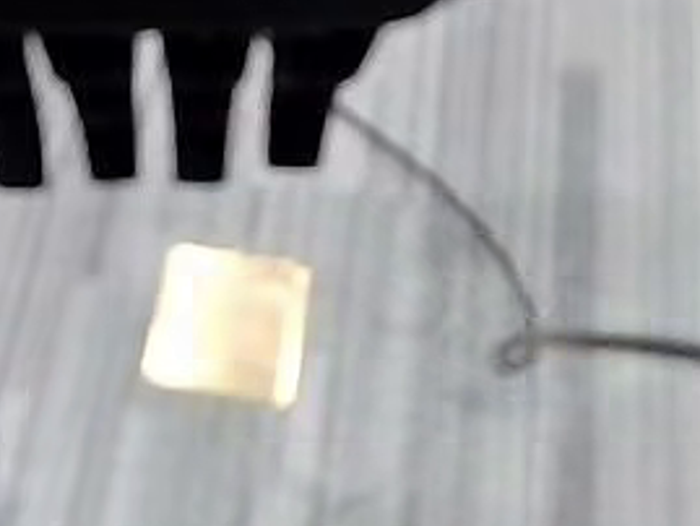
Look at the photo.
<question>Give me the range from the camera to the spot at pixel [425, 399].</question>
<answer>I'd estimate 659 millimeters.</answer>
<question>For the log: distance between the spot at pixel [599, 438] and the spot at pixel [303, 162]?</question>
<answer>The distance is about 564 millimeters.</answer>
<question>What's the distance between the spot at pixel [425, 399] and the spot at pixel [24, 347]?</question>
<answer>Estimated: 340 millimeters.</answer>
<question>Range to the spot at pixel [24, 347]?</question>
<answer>About 661 millimeters.</answer>
